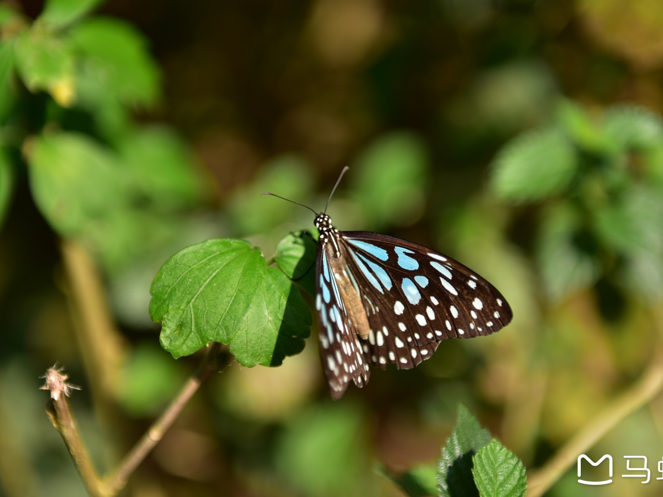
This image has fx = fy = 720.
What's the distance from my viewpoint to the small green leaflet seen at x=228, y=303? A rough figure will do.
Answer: 16 centimeters
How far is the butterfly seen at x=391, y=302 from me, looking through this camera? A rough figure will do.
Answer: 19 centimeters
